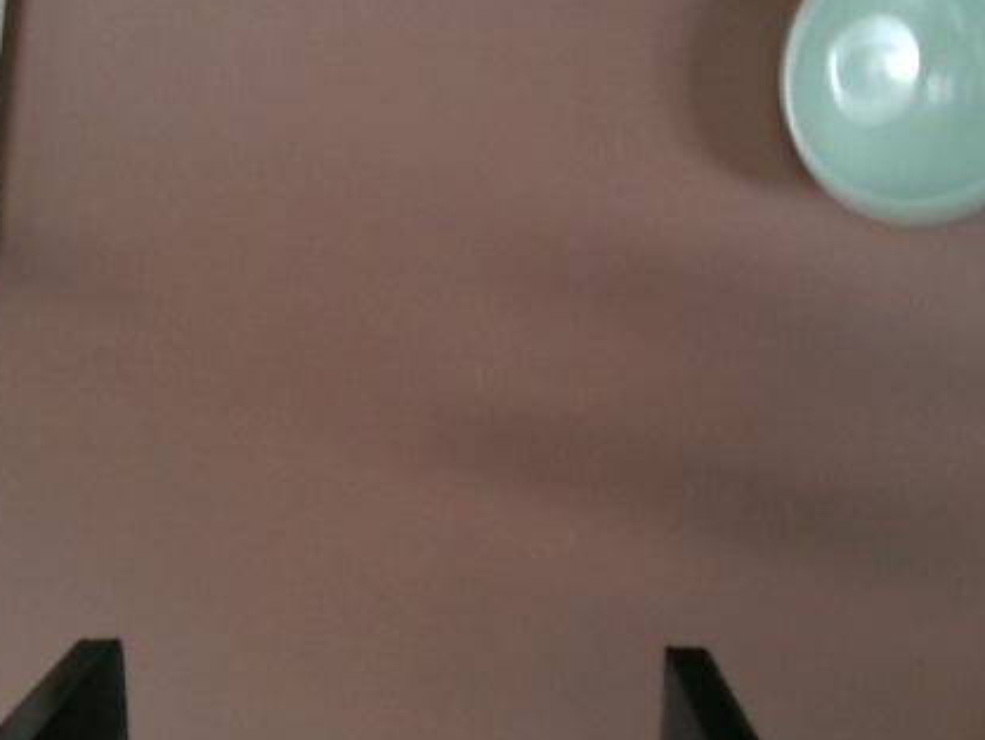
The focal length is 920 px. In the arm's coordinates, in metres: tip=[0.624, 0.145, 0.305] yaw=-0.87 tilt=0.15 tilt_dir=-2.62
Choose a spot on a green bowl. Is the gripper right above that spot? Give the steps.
Green bowl: at (929, 57)
Going straight down, the gripper lands at: (450, 296)
Gap right in the picture ≈ 0.218 m
Gap up in the picture ≈ 0.113 m
Picture right, in the arm's axes = (cos(yaw), sin(yaw)) = (cos(-0.87), sin(-0.87)) = (0.645, -0.764)
Picture up, in the arm's axes = (-sin(yaw), cos(yaw)) = (0.764, 0.645)
Move = gap right * picture right + gap up * picture up = 0.218 * (0.645, -0.764) + 0.113 * (0.764, 0.645) = (0.227, -0.094) m
Goal = tip + move = (0.624, 0.145) + (0.227, -0.094) = (0.851, 0.051) m
Length of the move = sqrt(0.227^2 + (-0.094)^2) = 0.246 m
Lined up (within 0.02 m)? 0.246 >= 0.02, so no
